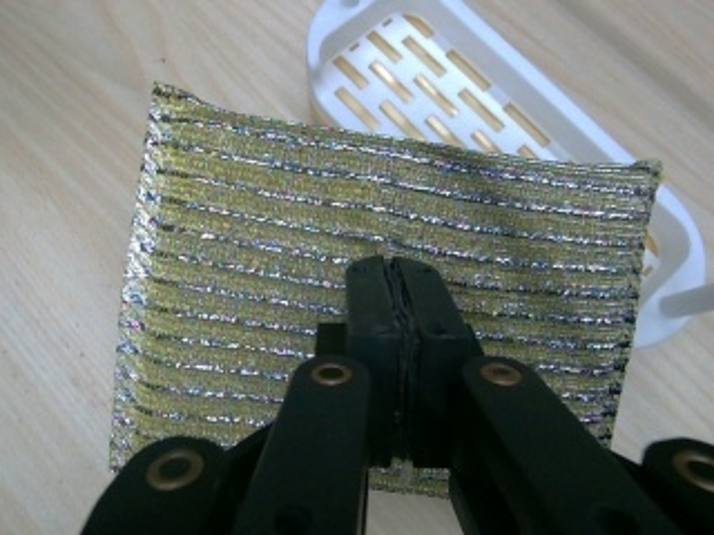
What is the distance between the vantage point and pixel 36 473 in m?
0.164

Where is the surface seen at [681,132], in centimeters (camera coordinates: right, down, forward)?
(13.4, -5.6, 20.2)

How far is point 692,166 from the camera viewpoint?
0.652 feet

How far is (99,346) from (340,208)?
0.114 metres

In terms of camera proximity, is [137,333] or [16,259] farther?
[16,259]

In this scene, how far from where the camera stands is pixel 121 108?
197 millimetres

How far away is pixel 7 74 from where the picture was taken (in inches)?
7.84

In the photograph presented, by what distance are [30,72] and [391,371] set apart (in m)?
0.212

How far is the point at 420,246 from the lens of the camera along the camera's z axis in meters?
0.123

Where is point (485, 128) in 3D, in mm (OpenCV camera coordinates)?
(51, -55, 193)

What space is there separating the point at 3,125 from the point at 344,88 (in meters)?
0.141

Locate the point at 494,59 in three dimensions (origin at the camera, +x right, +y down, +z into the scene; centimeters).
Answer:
(5.2, -8.0, 18.6)

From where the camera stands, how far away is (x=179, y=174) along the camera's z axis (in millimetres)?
116

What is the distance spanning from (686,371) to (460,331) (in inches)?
5.80

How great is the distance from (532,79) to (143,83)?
0.511 feet

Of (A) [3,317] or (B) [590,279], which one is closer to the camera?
(B) [590,279]

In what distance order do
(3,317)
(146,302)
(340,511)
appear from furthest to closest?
(3,317), (146,302), (340,511)

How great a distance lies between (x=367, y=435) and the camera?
62 mm

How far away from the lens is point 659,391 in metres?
0.178

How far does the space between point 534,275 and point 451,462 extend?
0.201 ft

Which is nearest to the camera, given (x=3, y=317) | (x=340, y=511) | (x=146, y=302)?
(x=340, y=511)

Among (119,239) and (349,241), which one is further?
(119,239)

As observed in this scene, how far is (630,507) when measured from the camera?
0.049 m
